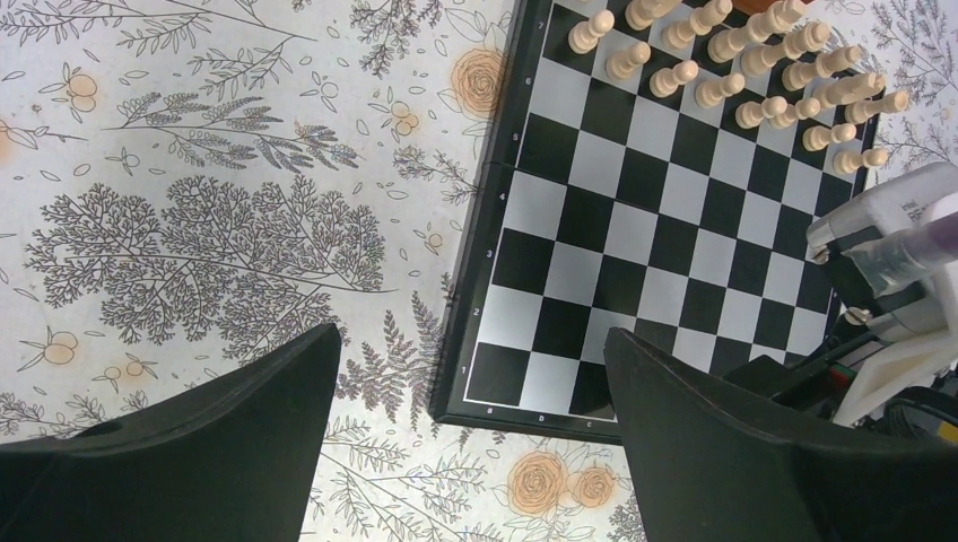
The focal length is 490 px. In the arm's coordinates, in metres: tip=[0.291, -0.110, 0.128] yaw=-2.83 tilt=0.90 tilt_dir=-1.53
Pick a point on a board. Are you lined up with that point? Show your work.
Board: pixel (646, 209)
Spot straight below the gripper: (406, 306)
Error right in the image ≈ 0.141 m
Error up in the image ≈ 0.056 m
Image right, in the arm's axes = (cos(yaw), sin(yaw)) = (cos(-2.83), sin(-2.83)) = (-0.952, -0.307)
Image up, in the arm's axes = (-sin(yaw), cos(yaw)) = (0.307, -0.952)
Move = error right × image right + error up × image up = 0.141 × (-0.952, -0.307) + 0.056 × (0.307, -0.952) = (-0.117, -0.097) m
New position = tip + move = (0.291, -0.110) + (-0.117, -0.097) = (0.174, -0.207) m
Length of the move = √((-0.117)² + (-0.097)²) = 0.152 m
Lined up (within 0.02 m)? 0.152 ≥ 0.02, so no
